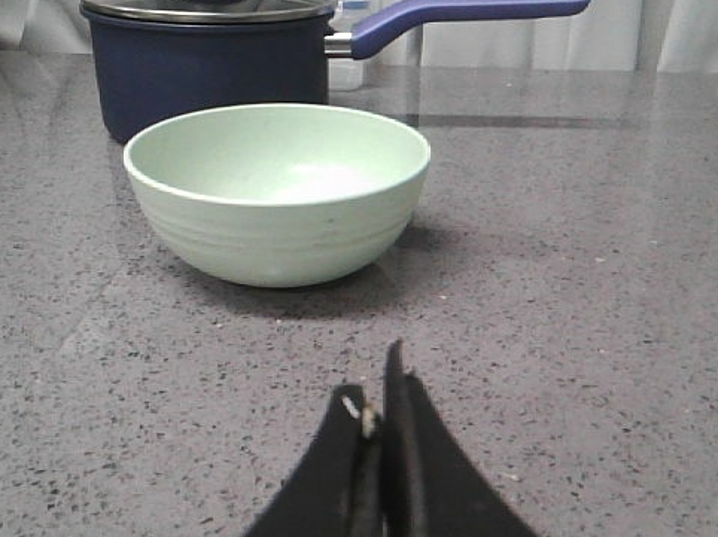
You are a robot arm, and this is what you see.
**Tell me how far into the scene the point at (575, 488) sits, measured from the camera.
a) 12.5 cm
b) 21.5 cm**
b

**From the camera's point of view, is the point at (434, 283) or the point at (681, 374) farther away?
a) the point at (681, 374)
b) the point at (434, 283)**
b

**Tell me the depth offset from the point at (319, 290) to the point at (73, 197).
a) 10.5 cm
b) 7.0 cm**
a

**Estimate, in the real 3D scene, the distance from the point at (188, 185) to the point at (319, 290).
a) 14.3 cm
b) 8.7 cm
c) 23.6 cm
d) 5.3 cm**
b

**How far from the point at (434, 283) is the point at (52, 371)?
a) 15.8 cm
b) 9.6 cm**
a

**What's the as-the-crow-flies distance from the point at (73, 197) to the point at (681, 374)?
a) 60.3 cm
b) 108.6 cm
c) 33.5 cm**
c

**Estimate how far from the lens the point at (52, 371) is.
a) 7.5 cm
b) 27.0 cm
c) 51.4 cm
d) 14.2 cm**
b

